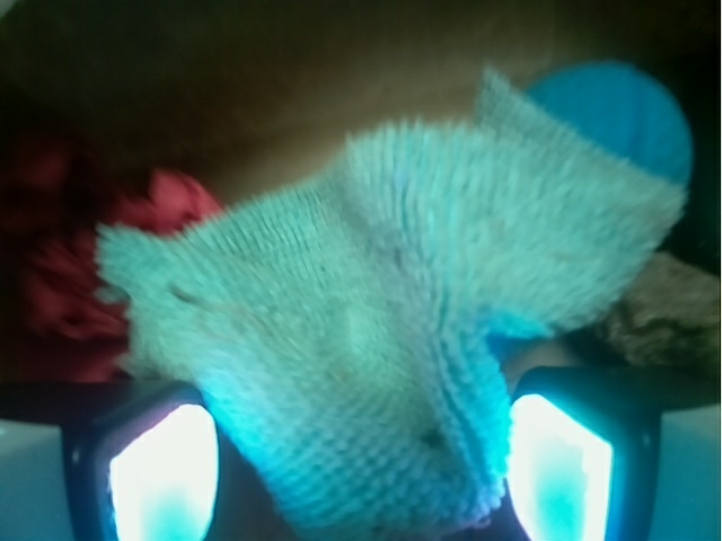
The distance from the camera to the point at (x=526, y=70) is 9.9 cm.
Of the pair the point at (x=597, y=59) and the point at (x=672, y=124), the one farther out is the point at (x=597, y=59).
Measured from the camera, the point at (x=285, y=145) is 10.1 cm away.
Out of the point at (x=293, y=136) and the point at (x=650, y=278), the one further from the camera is the point at (x=293, y=136).
